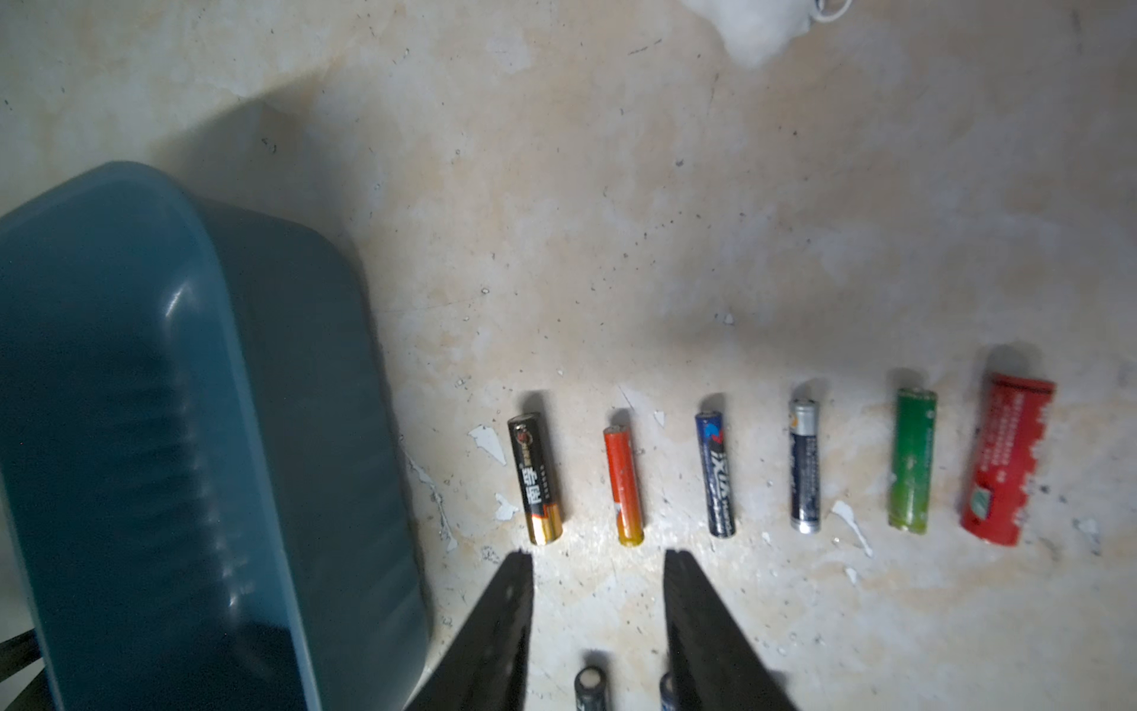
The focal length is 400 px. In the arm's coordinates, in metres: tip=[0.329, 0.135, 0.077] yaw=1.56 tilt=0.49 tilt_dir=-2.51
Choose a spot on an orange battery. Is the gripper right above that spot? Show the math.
Orange battery: pixel (617, 438)
Where the gripper would land: (644, 472)
Gap right in the image ≈ -0.009 m
Gap up in the image ≈ 0.015 m
Image right, in the arm's axes = (cos(yaw), sin(yaw)) = (cos(1.56), sin(1.56)) = (0.011, 1.000)
Image up, in the arm's axes = (-sin(yaw), cos(yaw)) = (-1.000, 0.011)
Move = gap right × image right + gap up × image up = -0.009 × (0.011, 1.000) + 0.015 × (-1.000, 0.011) = (-0.015, -0.009) m
Target = tip + move = (0.329, 0.135) + (-0.015, -0.009) = (0.314, 0.126) m
Length of the move = √((-0.015)² + (-0.009)²) = 0.017 m
Lined up (within 0.02 m)? 0.017 < 0.02, so yes
